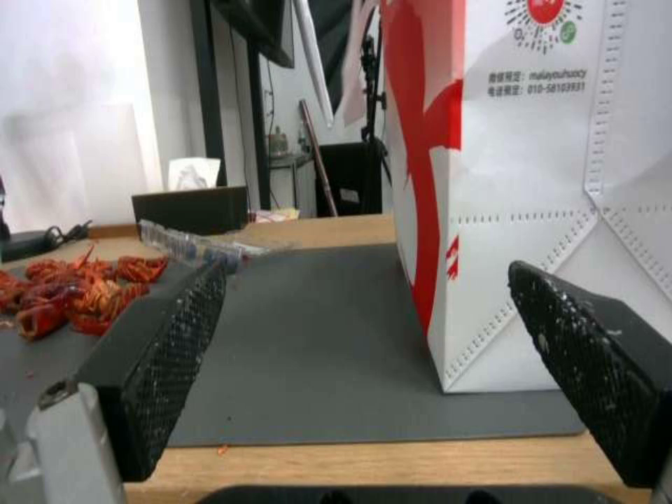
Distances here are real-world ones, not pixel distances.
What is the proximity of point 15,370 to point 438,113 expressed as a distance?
415mm

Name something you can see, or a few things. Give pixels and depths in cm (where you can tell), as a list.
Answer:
- clear plastic strip (183, 241)
- bag (533, 174): 20.8 cm

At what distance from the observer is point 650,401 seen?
0.233 feet

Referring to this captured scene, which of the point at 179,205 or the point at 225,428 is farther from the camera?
the point at 179,205

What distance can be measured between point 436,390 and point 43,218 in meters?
1.064

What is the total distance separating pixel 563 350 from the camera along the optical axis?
95mm

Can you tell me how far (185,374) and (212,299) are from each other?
0.83 inches

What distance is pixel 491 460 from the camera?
18.7 centimetres

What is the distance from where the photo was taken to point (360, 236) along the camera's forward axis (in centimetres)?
65.5

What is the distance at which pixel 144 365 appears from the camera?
0.077 meters

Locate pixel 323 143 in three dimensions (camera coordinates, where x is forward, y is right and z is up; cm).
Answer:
(284.5, -12.9, 68.0)

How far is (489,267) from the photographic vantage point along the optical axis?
0.719ft

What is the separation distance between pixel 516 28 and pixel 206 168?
72.9 centimetres

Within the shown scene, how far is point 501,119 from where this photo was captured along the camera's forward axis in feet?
0.669

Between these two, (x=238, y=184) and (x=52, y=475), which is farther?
(x=238, y=184)

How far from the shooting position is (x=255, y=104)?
1.365 m

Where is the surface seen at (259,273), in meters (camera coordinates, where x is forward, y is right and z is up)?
(0.509, -0.119, -0.026)

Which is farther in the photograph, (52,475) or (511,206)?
(511,206)
